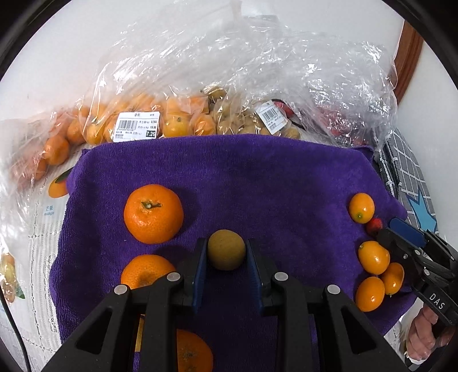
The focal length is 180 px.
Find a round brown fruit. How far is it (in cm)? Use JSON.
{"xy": [225, 249], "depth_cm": 10.8}
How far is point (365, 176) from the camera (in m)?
0.179
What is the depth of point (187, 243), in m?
0.127
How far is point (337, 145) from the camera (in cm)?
21.4
